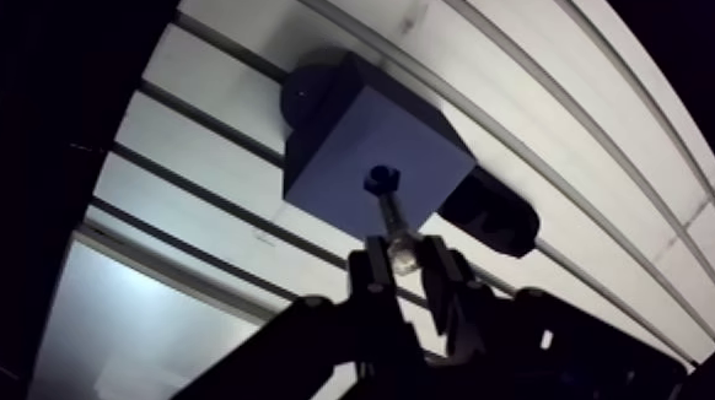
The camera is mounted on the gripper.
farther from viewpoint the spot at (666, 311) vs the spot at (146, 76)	The spot at (666, 311).
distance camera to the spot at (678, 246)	0.402 m.
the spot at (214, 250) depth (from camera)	0.341 m.
